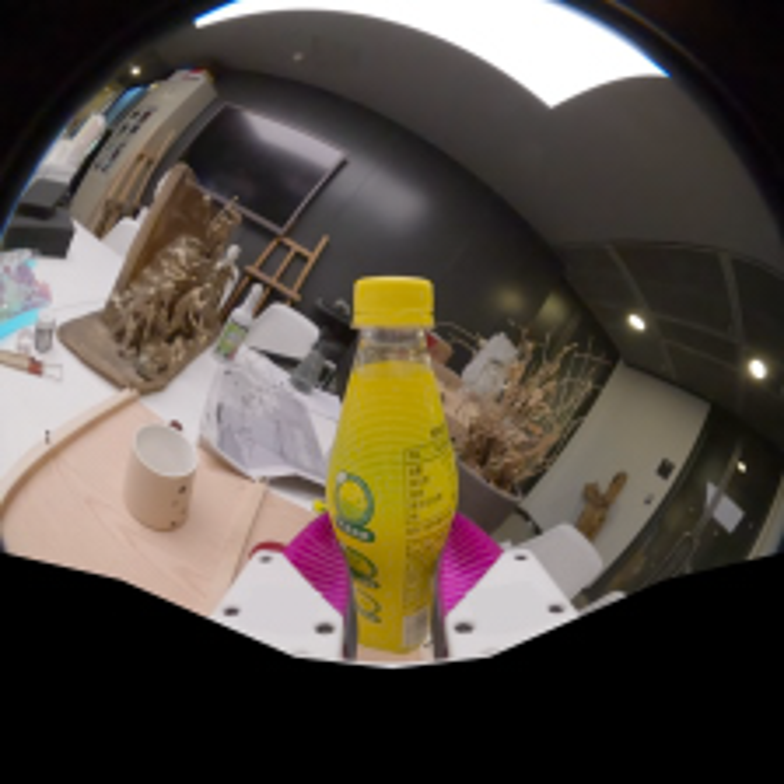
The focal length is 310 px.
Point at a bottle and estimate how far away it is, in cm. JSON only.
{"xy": [393, 474], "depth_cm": 10.0}
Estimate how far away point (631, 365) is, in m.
3.345
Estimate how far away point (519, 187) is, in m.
2.028
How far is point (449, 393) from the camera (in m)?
0.896
